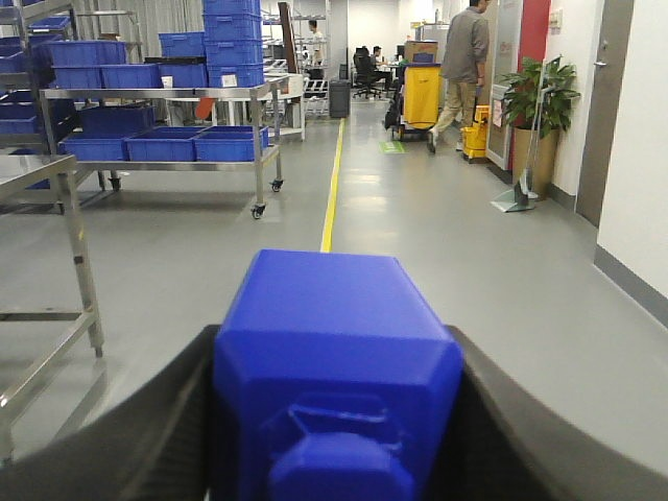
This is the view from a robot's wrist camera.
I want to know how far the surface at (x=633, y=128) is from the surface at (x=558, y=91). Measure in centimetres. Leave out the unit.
128
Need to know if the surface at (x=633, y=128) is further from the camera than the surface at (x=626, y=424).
yes
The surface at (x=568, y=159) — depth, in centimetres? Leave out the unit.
359
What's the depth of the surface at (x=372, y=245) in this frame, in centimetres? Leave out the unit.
305
